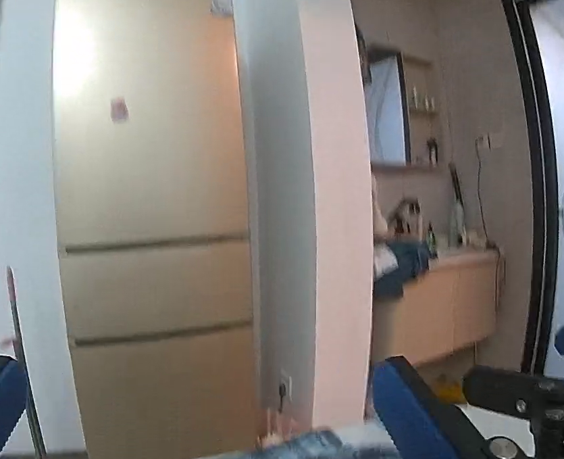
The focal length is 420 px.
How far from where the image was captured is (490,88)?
1.94m

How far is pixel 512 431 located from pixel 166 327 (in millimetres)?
872

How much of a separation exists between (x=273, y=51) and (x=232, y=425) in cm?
132.7

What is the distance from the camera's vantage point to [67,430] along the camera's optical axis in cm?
139.0

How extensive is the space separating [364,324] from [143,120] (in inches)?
39.62

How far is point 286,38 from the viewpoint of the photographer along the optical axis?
1412 millimetres

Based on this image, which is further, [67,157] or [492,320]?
[492,320]

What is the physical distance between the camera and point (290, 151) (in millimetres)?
1457

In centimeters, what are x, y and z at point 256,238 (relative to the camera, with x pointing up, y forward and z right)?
(-3.7, 175.6, -10.8)

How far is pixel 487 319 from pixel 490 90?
3.801ft

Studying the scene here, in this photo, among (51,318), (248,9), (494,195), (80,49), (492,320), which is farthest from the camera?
(494,195)

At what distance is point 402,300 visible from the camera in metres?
1.49

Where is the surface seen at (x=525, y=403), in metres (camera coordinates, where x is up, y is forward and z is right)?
(-0.068, 0.138, 0.103)

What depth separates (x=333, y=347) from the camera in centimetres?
140.2

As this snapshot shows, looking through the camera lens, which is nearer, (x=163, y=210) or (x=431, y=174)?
(x=163, y=210)

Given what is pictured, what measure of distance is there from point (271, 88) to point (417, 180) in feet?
3.17

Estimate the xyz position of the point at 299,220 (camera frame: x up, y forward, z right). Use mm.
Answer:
(30, 1442, 61)

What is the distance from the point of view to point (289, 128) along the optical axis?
1460 mm

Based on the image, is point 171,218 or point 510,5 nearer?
point 171,218

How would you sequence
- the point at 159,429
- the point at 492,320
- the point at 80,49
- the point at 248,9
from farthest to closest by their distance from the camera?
the point at 492,320 > the point at 248,9 > the point at 159,429 > the point at 80,49

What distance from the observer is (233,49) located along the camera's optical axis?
1.13 m

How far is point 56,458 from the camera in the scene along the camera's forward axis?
1352mm

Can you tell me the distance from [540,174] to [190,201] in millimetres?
1700
